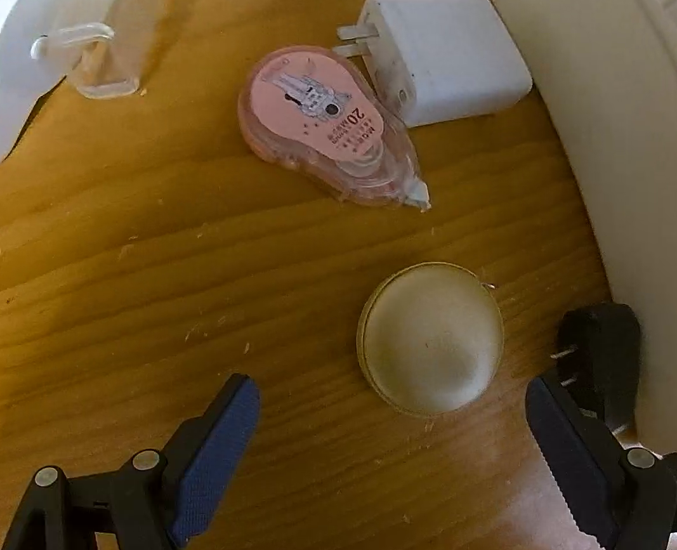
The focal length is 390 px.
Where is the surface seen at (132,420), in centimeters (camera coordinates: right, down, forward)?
(-7.7, 5.2, 12.1)

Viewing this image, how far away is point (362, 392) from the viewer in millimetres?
136

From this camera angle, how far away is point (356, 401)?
136mm

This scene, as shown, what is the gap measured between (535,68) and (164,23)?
6.93 inches

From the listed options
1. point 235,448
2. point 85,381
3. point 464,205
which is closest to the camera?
point 235,448

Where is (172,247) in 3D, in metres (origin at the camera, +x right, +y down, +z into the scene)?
(-0.059, -0.009, 0.130)

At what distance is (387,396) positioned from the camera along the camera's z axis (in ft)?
0.41

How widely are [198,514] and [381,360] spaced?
0.07 meters

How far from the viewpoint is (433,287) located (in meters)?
0.13

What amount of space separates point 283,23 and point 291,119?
0.202 feet

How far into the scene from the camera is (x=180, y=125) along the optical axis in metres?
0.13

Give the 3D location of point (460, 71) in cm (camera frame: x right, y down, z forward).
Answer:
(4.2, -7.4, 12.2)

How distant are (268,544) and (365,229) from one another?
0.13 metres

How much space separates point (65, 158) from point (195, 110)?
0.192 feet

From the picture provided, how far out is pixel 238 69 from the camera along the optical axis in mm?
139

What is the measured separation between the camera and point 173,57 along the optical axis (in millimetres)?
134

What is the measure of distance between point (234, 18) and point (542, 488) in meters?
0.26

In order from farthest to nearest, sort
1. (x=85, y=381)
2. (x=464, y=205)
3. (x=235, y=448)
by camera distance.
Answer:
(x=464, y=205)
(x=85, y=381)
(x=235, y=448)

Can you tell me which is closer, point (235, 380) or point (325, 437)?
point (235, 380)

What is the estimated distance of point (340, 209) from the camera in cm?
14.1

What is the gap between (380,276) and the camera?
0.463 ft

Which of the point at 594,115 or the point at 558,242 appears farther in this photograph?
the point at 558,242

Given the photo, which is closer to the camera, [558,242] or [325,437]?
[325,437]
